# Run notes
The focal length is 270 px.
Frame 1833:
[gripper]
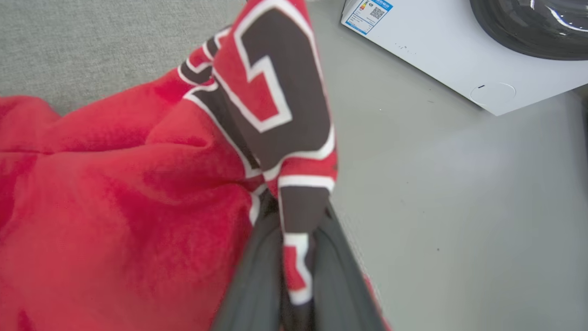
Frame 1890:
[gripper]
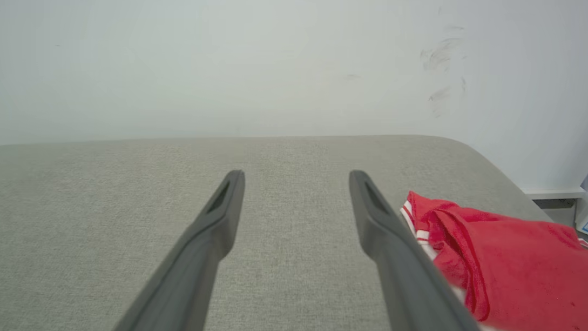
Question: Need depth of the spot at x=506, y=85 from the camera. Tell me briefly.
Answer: It's 22.9 inches away.

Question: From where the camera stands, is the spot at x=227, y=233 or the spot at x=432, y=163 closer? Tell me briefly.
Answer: That's the spot at x=227, y=233.

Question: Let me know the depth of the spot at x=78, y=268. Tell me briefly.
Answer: About 9.8 inches.

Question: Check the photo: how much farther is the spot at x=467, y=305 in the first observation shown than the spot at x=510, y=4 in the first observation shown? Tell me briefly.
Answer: Estimated 4.4 inches.

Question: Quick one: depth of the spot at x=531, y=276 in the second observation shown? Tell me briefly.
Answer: Depth: 8.3 inches.

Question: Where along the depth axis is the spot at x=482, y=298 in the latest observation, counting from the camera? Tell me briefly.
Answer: Estimated at 7.6 inches.

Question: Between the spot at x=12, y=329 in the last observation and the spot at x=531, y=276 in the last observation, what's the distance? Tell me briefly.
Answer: Roughly 16.9 inches.

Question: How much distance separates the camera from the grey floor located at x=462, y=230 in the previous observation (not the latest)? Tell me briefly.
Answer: 26.6 inches, roughly.

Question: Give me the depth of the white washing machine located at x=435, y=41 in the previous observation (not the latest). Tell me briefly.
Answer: About 26.4 inches from the camera.

